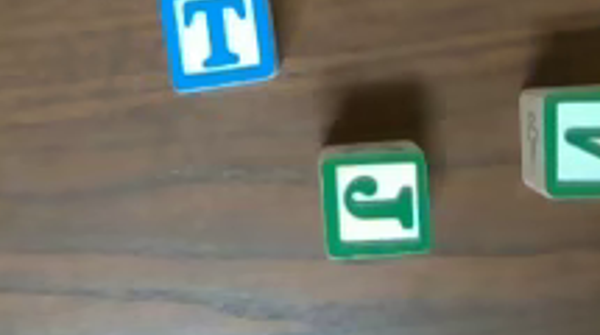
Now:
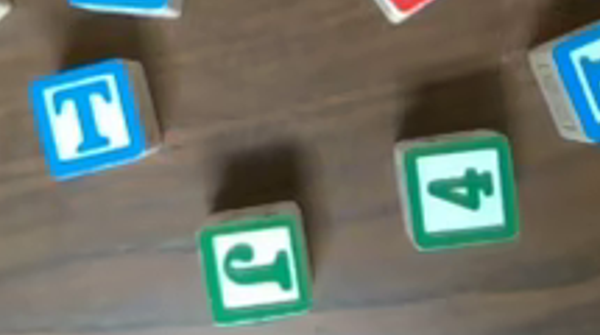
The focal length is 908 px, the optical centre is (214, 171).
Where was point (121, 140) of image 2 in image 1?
[251, 59]
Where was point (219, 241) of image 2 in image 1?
[342, 171]
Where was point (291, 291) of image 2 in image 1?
[411, 230]
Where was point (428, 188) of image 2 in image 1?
[565, 135]
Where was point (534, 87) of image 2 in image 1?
out of view
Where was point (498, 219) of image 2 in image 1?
out of view
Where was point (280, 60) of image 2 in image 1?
out of view
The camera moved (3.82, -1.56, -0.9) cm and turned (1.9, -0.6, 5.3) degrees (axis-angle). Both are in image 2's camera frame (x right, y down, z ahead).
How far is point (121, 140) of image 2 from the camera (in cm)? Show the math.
Match in image 1: (251, 59)
Lens distortion: small
Corrected for the turn = (251, 59) rotated by (-1.9, 0.6, -5.3) degrees = (251, 86)
Parallax in x = 251 - 121 = 130 px
Pixels from centre = 251 - 214 = 37 px
Depth = (focal length * move right - pixels from centre * move ahead) / parallax = (908 * 3.82 - 37 * (-0.9)) / 130 = (3468.56 - (-33.3)) / 130 = 3501.86 / 130 = 26.9 cm
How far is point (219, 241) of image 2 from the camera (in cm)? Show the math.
Match in image 1: (342, 171)
Lens distortion: small
Corrected for the turn = (342, 171) rotated by (-1.9, 0.6, -5.3) degrees = (353, 189)
Parallax in x = 353 - 219 = 134 px
Pixels from centre = 353 - 214 = 139 px
Depth = (focal length * move right - pixels from centre * move ahead) / parallax = (908 * 3.82 - 139 * (-0.9)) / 134 = (3468.56 - (-125.1)) / 134 = 3593.66 / 134 = 26.8 cm
